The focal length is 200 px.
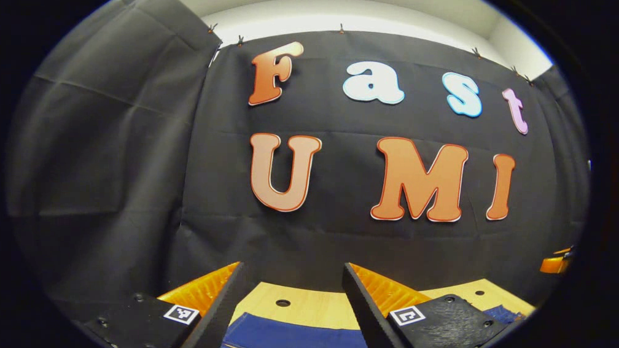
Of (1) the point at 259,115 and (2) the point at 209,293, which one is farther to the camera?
(1) the point at 259,115

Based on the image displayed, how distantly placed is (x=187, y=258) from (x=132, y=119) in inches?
26.29

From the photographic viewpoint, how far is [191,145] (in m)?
0.69

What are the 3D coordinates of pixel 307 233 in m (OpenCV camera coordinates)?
(-0.005, 0.219, 0.611)

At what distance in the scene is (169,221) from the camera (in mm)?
616

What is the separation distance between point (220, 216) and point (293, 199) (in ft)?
0.97

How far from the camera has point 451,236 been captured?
520mm

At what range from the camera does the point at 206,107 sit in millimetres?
690

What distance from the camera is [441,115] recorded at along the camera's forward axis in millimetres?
521

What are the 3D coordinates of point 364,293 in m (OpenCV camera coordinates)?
(0.032, 0.074, 0.086)

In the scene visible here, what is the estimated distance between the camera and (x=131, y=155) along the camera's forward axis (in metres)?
0.46

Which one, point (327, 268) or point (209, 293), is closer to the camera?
point (209, 293)

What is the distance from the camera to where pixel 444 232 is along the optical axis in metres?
0.53

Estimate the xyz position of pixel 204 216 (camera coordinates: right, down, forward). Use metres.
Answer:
(-0.407, 0.186, 0.667)

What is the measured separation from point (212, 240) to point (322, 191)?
47.9 centimetres

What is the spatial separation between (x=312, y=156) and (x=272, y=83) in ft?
1.12

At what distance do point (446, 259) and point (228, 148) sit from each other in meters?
0.93

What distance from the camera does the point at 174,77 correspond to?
22.07 inches

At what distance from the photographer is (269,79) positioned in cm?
63.6

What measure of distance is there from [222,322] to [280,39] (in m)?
0.93

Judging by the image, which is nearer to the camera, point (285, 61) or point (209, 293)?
point (209, 293)
